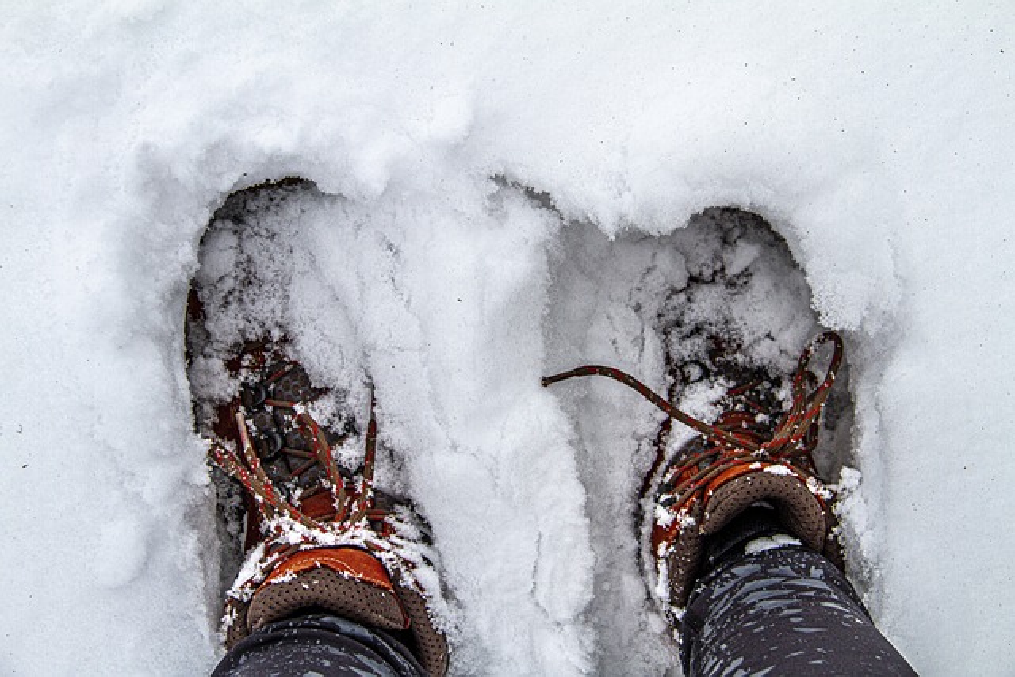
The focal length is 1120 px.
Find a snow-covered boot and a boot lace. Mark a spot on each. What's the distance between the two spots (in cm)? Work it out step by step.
Snow-covered boot: at (738, 465), depth ≈ 69.0 cm
Boot lace: at (739, 427), depth ≈ 75.1 cm
Difference across the image ≈ 2.3 cm
Depth difference = 75.1 - 69.0 = 6.1 cm
Straight-line distance = √(difference across the image² + depth difference²) = √(2.3² + 6.1²) = 6.5 cm
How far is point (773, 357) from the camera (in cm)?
75.2
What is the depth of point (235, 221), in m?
0.71
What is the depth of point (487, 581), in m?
0.70
